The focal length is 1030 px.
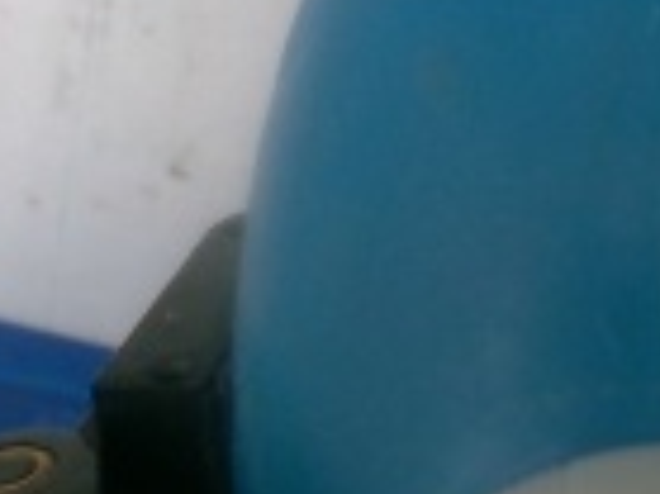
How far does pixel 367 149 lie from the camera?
76 millimetres

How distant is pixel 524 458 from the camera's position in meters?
0.066

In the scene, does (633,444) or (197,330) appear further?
(197,330)

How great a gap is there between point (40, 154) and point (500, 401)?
35.8 centimetres

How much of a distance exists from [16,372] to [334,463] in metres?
0.337

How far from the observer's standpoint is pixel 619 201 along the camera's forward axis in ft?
0.225

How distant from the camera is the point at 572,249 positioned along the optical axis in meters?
0.068

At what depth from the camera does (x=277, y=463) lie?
3.00 inches

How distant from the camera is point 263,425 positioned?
3.06 inches

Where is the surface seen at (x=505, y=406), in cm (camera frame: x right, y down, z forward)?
(1.2, 1.0, 6.7)

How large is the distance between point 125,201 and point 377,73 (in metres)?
0.333

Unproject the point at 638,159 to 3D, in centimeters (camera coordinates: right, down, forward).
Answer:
(2.1, -0.6, 6.9)

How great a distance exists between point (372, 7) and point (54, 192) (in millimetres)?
343

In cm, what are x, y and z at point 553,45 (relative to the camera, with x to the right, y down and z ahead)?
(1.6, -1.5, 7.3)

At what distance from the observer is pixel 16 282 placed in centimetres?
42.2

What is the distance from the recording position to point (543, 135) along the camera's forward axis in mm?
71

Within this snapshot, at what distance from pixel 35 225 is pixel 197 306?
0.335 meters

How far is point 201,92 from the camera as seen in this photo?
0.382 meters

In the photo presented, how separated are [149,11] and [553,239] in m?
0.328
